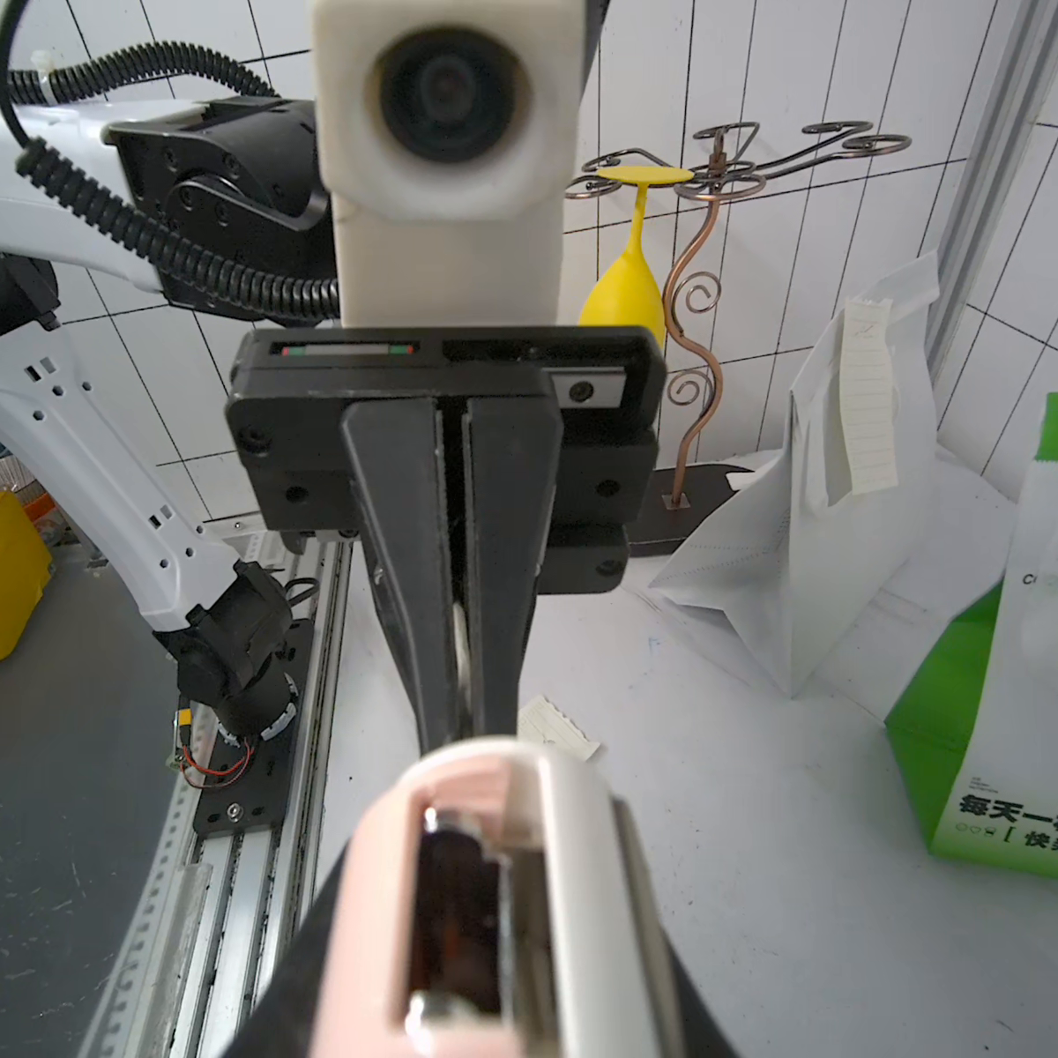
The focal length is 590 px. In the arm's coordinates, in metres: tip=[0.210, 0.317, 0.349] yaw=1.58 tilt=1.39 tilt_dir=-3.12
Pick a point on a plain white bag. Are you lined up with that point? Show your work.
Plain white bag: pixel (792, 556)
Where the gripper would land if it went straight down: below the picture
Gap right in the picture ≈ 0.208 m
Gap up in the picture ≈ 0.275 m
Picture right, in the arm's axes = (cos(yaw), sin(yaw)) = (cos(1.58), sin(1.58)) = (-0.009, 1.000)
Picture up, in the arm's axes = (-sin(yaw), cos(yaw)) = (-1.000, -0.009)
Move = gap right · picture right + gap up · picture up = 0.208 · (-0.009, 1.000) + 0.275 · (-1.000, -0.009) = (-0.277, 0.206) m
Target = tip + move = (0.210, 0.317) + (-0.277, 0.206) = (-0.067, 0.523) m
Distance to move = √((-0.277)² + 0.206²) = 0.345 m
Lined up (within 0.02 m)? 0.345 ≥ 0.02, so no
